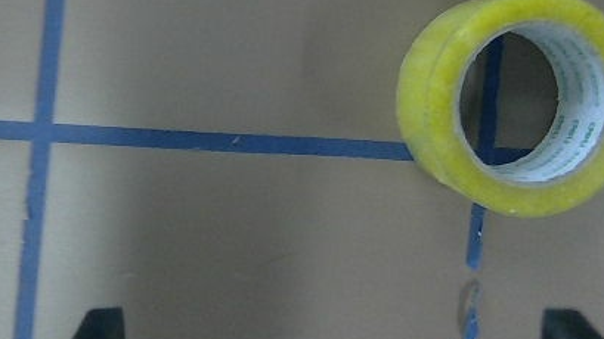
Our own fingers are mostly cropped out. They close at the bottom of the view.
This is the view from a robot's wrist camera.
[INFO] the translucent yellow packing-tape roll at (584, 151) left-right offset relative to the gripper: 14.3 centimeters to the right.
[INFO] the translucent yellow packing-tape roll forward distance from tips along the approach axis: 18.9 centimeters.
